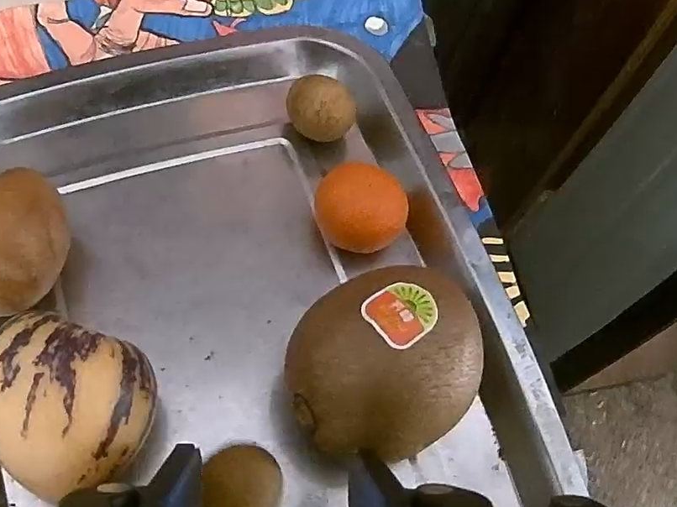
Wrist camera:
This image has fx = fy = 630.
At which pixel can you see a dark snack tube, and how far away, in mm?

no dark snack tube in this image

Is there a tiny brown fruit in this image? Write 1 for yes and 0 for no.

1

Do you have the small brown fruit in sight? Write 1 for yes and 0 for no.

1

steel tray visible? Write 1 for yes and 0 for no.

1

